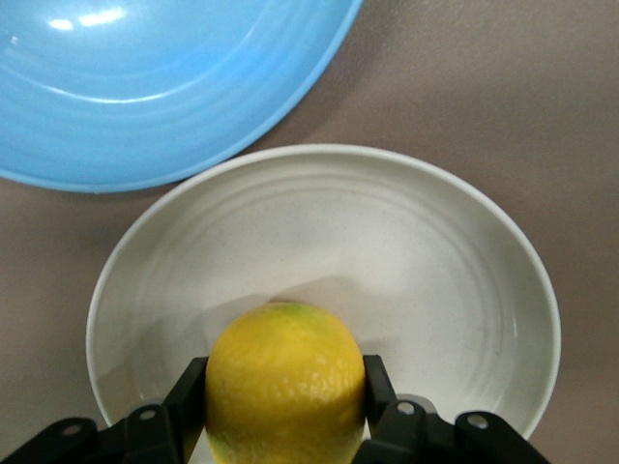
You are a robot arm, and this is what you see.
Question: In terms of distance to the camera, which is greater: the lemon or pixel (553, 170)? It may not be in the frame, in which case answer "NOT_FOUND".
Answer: pixel (553, 170)

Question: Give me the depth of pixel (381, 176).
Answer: 0.150 m

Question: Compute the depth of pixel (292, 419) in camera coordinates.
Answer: 0.120 m

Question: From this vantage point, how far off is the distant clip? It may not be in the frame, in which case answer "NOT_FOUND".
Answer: NOT_FOUND

